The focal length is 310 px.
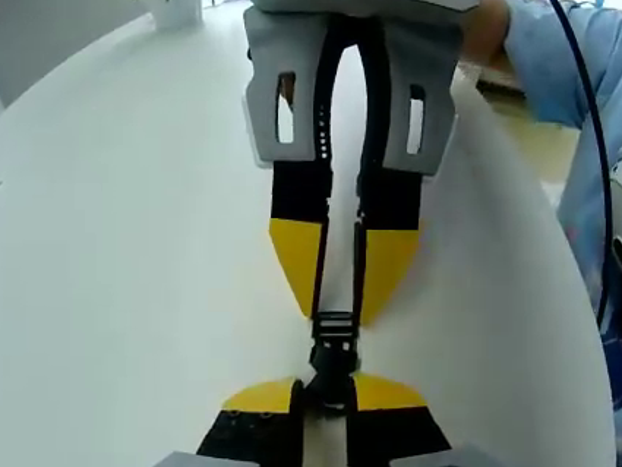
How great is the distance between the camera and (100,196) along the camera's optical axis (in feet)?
0.691

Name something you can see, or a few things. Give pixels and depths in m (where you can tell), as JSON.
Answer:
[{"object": "white round table", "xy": [97, 306], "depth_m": 0.150}, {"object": "black cable", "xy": [591, 110]}, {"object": "black plastic buckle", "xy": [332, 350], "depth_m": 0.126}]

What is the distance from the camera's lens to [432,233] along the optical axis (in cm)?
17.3

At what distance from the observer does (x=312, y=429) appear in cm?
11.1

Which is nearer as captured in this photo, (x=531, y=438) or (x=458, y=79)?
(x=531, y=438)

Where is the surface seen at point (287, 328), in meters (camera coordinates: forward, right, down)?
(0.142, -0.011, 0.045)

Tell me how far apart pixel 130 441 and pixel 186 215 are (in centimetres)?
14.0

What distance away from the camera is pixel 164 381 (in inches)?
4.92

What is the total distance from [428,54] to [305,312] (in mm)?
114

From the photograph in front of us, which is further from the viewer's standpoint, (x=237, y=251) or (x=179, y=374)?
(x=237, y=251)

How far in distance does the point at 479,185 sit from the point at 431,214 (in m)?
0.054

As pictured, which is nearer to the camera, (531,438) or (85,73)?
(531,438)

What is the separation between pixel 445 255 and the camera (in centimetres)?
16.3

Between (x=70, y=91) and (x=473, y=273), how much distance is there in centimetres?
69.2

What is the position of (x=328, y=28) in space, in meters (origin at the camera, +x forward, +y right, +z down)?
(0.090, 0.006, -0.070)

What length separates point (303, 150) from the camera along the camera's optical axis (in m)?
0.106

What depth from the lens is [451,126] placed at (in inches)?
3.99

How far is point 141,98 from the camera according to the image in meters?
0.324
